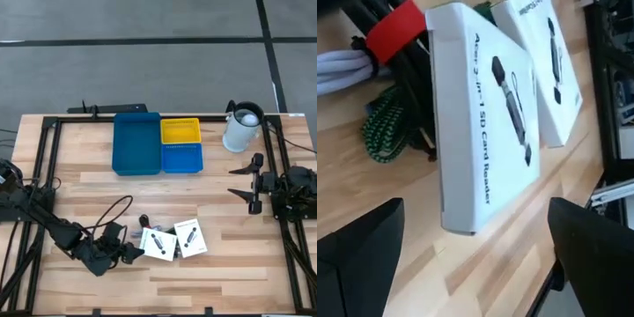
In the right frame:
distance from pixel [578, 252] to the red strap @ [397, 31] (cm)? roughly 11.2 cm
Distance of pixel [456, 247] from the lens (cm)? 21.4 cm from the camera.
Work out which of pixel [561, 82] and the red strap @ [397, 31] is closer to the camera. That's the red strap @ [397, 31].
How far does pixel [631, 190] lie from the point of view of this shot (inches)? Its depth is about 21.2 in.
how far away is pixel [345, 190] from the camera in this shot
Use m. 0.142 m.
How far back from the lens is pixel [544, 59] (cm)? About 22.8 cm from the camera.
